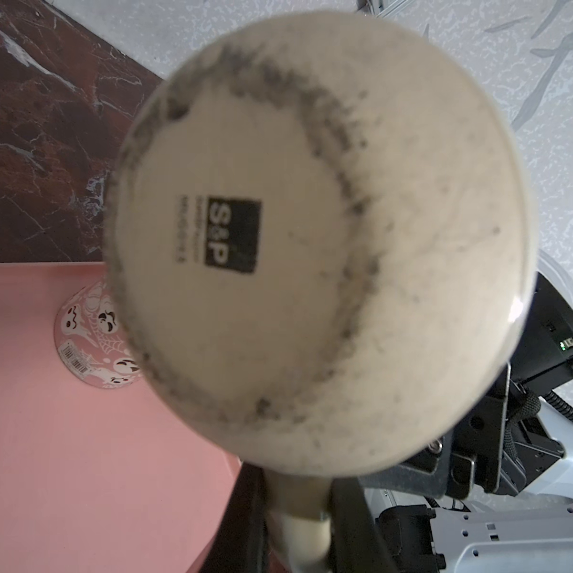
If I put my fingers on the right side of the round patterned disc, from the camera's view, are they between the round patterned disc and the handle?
Yes.

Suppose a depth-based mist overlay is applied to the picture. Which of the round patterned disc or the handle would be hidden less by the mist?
The handle.

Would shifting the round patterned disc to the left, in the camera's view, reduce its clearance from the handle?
No.

